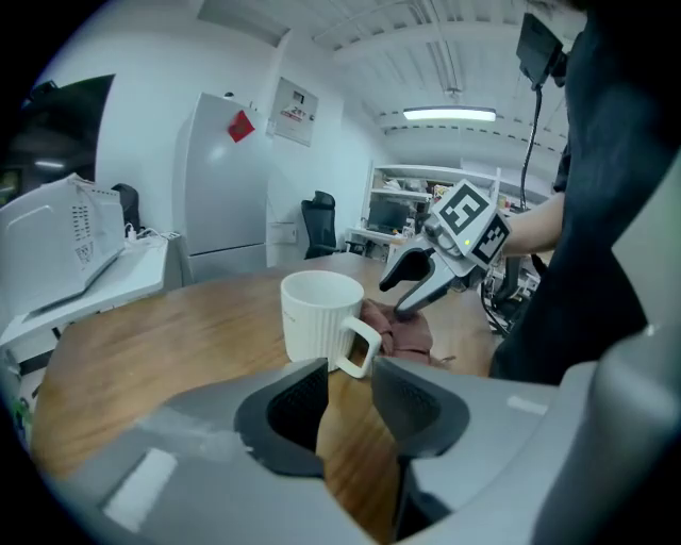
Is it the mug seen at column 320, row 317 or the white cabinet seen at column 222, row 185 that's closer to the camera?
Answer: The mug.
What's the depth to the spot at column 327, row 191? I need it in centimetres.
Answer: 177 centimetres.
How far into the scene is the spot at column 352, row 411, counting from the camera? I need it in centimetres.
Answer: 13 centimetres.
I need to know which of the spot at column 351, row 359 and the spot at column 349, row 165 is farther from the camera.
Answer: The spot at column 349, row 165.
Give me the depth of the spot at column 439, row 278. I need it in centimetres.
Answer: 19 centimetres.
The spot at column 484, row 184: less than 100 centimetres from camera? Yes or no?
Answer: No.
What is the distance between the camera and the spot at column 300, row 172? I need it in centimetres.
Answer: 138 centimetres.
